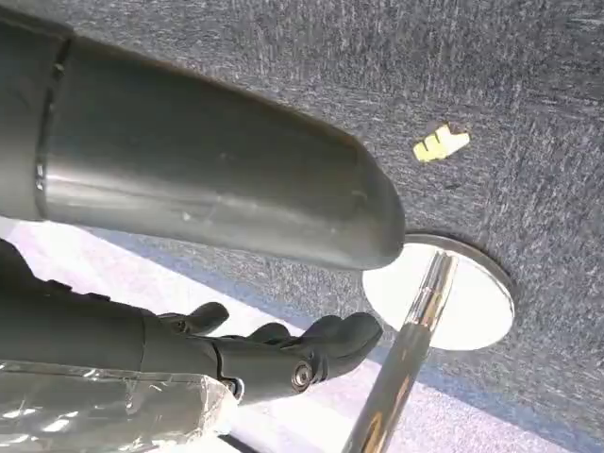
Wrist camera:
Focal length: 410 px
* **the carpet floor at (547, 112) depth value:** 59.5 cm
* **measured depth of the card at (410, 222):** no card in view
